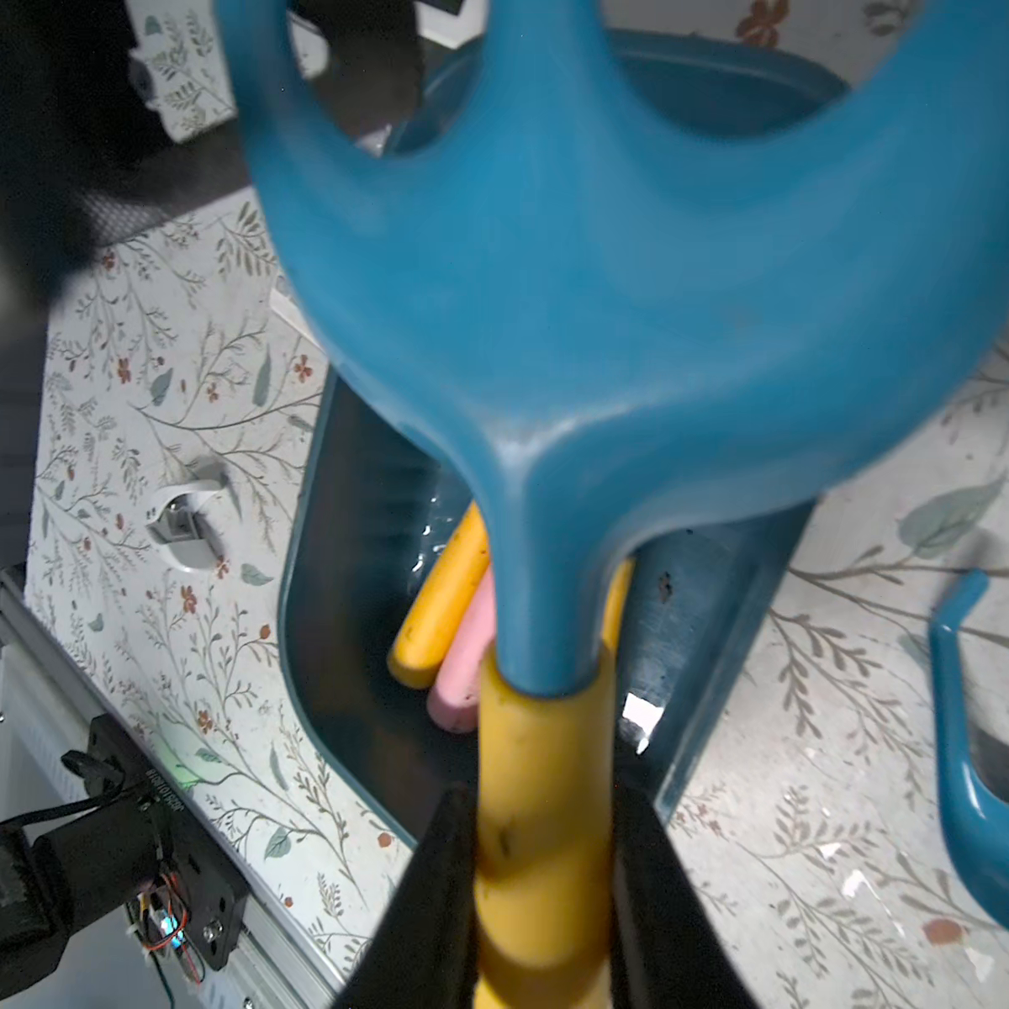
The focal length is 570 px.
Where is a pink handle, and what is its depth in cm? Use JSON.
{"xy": [454, 695], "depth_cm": 23.1}
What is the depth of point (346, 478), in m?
0.223
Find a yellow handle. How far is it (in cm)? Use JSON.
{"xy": [432, 621], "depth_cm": 23.4}
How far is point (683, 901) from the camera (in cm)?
6.8
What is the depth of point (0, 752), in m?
0.567
